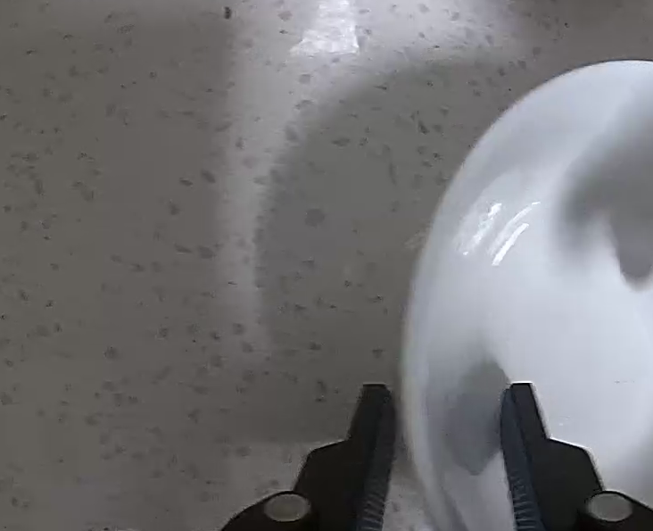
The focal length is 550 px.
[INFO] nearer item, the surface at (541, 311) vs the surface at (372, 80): the surface at (541, 311)
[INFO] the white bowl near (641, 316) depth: 139 mm
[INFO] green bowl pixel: no green bowl in this image
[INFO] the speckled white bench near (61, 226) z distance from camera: 144 mm
